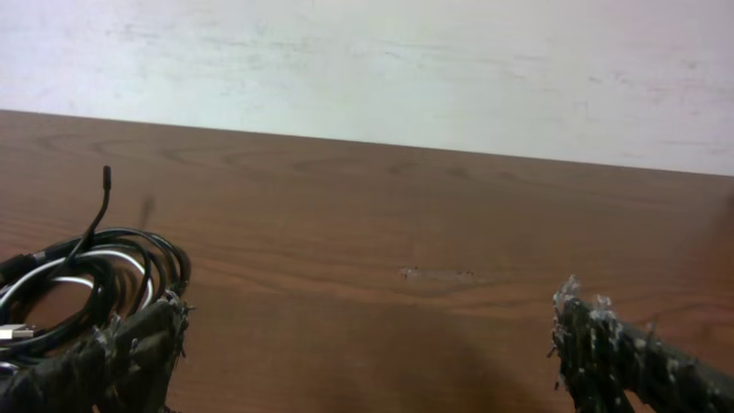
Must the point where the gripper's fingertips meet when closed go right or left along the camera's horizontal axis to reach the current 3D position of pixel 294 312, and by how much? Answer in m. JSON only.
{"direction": "left", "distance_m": 0.058}

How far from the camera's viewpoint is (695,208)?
1.650ft

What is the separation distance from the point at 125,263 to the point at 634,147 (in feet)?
2.334

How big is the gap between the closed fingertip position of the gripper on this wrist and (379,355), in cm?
20.2

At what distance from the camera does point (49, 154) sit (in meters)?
0.519

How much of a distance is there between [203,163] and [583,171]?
0.573m

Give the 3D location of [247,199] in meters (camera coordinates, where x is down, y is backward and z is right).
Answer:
(-0.007, -0.453, -0.142)

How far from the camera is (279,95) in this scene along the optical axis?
0.593 m

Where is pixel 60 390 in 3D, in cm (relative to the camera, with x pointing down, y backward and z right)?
(3.1, -6.2, -5.1)

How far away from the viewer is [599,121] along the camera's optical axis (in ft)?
1.870

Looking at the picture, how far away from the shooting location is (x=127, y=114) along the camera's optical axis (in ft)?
2.074

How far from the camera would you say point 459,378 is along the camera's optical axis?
269 mm

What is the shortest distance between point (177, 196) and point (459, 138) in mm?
423

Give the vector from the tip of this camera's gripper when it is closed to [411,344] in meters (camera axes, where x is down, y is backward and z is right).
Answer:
(0.074, -0.195, 0.037)

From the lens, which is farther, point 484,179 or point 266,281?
point 484,179

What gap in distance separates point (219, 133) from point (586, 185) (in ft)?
1.887

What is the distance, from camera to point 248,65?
57.2 centimetres

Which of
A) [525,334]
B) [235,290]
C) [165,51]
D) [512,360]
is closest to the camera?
[512,360]

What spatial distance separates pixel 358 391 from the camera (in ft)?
0.836

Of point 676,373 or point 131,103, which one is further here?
point 131,103

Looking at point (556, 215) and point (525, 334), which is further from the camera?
point (556, 215)

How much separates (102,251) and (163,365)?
30.0cm

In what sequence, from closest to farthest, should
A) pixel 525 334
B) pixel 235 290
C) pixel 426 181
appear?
pixel 525 334
pixel 235 290
pixel 426 181

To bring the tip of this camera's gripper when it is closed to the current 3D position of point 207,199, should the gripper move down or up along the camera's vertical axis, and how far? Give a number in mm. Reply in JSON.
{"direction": "up", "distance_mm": 42}

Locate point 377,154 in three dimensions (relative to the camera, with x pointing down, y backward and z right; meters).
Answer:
(-0.079, -0.583, 0.022)

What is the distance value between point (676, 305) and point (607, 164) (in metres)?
0.326

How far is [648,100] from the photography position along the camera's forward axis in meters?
0.548
